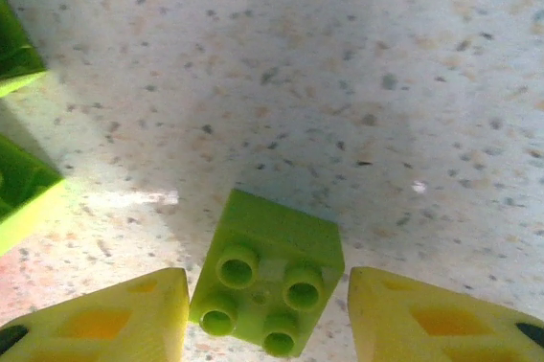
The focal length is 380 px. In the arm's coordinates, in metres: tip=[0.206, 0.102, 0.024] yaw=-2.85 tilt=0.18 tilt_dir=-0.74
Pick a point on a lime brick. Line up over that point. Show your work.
Lime brick: pixel (270, 279)
Spot straight below the gripper: (267, 286)
Error right in the picture ≈ 0.001 m
Error up in the picture ≈ 0.004 m
Picture right, in the arm's axes = (cos(yaw), sin(yaw)) = (cos(-2.85), sin(-2.85)) = (-0.958, -0.287)
Picture up, in the arm's axes = (-sin(yaw), cos(yaw)) = (0.287, -0.958)
Move = error right · picture right + error up · picture up = 0.001 · (-0.958, -0.287) + 0.004 · (0.287, -0.958) = (0.000, -0.004) m
Goal = tip + move = (0.206, 0.102) + (0.000, -0.004) = (0.206, 0.098) m
Distance to move = √(0.000² + (-0.004)²) = 0.004 m
Already lined up (within 0.02 m)? 0.004 < 0.02, so yes
